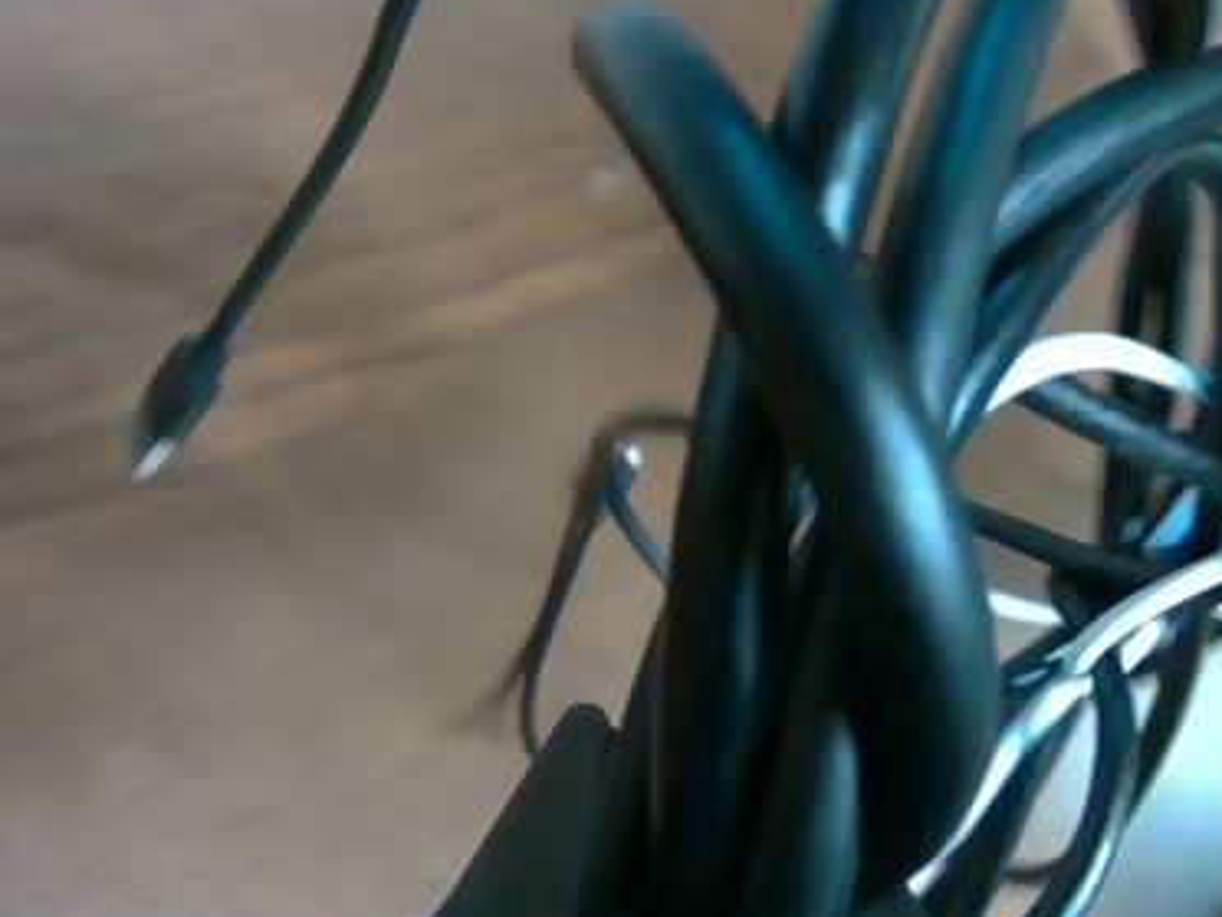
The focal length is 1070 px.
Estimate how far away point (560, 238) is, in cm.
42.6
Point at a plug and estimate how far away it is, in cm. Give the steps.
Pixel: (182, 386)
Endpoints: (135, 460), (214, 342)
Apparent span = √((214 − 135)² + (460 − 342)²) = 142 px
True span ≈ 4.3 cm
Depth = focal length × true span ÷ apparent span = 1070 × 4.3 ÷ 142 = 32.4 cm
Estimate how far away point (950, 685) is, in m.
0.059
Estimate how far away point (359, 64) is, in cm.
41.2
